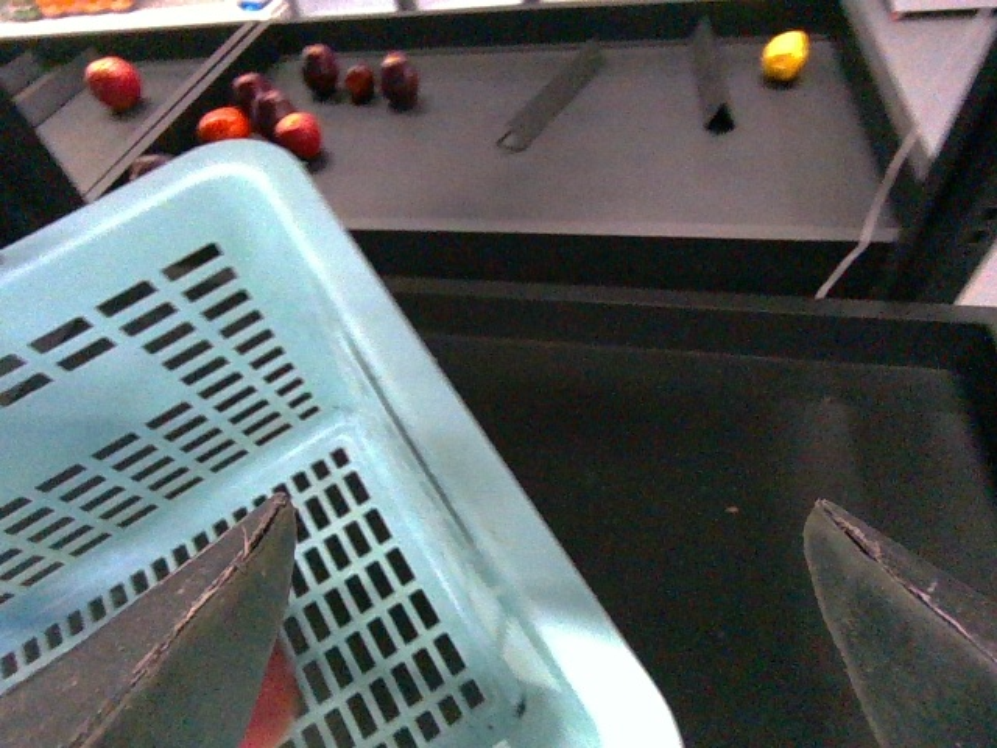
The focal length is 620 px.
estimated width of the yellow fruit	72 millimetres
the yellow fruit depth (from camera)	1022 millimetres
